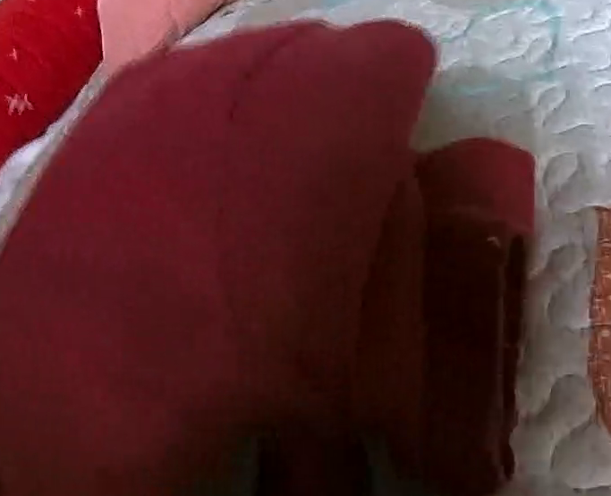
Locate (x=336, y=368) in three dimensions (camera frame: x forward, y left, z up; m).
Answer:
(0.129, -0.007, -0.029)

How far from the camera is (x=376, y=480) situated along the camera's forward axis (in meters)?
0.095

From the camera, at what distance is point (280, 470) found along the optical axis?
0.390 feet

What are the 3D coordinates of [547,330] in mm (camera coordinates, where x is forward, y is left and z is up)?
(147, -70, -23)

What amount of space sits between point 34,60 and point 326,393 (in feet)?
2.353

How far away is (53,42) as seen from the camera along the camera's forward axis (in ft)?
2.225

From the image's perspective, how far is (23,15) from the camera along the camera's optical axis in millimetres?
690

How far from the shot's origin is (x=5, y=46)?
657mm

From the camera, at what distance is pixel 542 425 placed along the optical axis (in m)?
0.130

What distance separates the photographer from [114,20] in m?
0.579

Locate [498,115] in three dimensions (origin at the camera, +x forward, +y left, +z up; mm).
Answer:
(225, -84, 59)

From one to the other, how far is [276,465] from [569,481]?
0.240 ft

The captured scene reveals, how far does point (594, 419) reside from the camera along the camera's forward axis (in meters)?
0.123

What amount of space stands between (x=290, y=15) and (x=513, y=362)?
1.311ft

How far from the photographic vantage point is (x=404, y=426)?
4.85 inches
